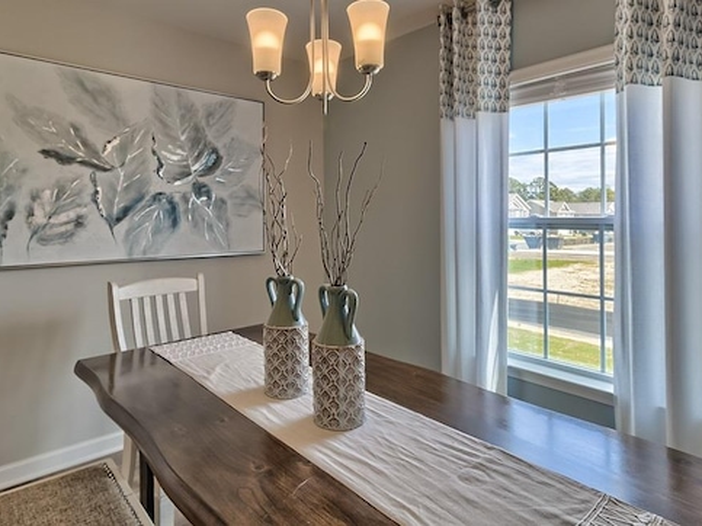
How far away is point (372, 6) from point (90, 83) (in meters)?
1.70

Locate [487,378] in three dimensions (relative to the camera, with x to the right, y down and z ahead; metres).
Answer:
(0.69, 0.59, 2.28)

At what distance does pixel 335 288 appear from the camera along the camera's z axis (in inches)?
45.2

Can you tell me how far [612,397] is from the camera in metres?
1.96

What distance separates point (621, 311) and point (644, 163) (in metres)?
0.59

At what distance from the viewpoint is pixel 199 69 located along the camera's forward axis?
2657 mm

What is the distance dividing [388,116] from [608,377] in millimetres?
1877

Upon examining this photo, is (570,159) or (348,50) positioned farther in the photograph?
(348,50)

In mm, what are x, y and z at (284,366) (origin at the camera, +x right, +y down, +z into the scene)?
(-201, 310, 1317)

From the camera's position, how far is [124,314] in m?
2.43

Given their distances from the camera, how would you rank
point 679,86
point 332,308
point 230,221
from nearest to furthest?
point 332,308 → point 679,86 → point 230,221

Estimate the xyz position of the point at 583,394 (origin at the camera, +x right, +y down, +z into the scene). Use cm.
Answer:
(106, 60, 207)

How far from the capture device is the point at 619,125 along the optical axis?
5.93 feet

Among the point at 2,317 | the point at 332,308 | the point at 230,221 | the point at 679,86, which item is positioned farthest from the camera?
the point at 230,221

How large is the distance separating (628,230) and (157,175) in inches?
91.8

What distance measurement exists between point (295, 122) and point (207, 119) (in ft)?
2.27

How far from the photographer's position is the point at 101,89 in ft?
7.42

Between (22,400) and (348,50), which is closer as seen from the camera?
(22,400)

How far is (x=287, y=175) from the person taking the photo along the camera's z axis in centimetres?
315

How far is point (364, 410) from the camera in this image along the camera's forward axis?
46.6 inches

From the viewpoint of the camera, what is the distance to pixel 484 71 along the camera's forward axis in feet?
7.25

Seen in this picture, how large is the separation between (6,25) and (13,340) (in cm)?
150

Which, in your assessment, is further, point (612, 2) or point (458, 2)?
point (458, 2)
